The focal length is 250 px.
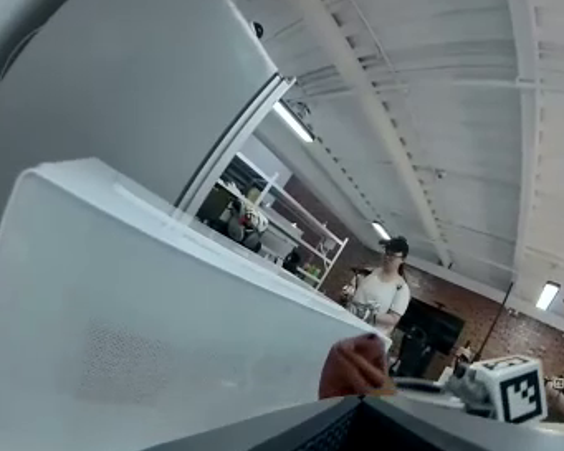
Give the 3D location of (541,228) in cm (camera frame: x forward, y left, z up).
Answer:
(195.1, -298.4, 12.9)

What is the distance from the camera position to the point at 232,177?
3819 millimetres

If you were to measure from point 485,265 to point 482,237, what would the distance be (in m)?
0.818

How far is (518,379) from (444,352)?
4.323m

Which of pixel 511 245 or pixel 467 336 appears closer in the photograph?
pixel 511 245

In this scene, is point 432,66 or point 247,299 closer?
point 247,299

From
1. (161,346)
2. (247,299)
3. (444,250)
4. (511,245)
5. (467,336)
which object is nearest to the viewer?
(161,346)

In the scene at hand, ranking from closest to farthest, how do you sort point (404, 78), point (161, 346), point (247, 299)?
point (161, 346) → point (247, 299) → point (404, 78)

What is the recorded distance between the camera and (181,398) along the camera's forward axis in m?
0.175

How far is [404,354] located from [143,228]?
12.607ft

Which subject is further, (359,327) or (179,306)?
(359,327)

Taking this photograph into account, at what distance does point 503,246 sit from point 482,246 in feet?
1.449

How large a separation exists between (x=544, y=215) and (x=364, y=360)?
10.381 feet

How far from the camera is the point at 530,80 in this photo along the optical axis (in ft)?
3.282

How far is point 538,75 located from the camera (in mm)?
936

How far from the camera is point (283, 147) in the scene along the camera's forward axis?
4230 mm

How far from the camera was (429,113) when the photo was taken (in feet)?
6.924

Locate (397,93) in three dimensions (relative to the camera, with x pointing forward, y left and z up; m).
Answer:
(2.191, -1.033, 1.340)

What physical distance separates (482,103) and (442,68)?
43.5cm

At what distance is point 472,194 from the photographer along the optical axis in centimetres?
254.4

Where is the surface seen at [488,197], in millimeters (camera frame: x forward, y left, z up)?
(2353, -2400, 458)

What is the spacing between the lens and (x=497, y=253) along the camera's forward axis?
9.892 feet

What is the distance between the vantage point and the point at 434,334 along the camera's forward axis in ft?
11.238
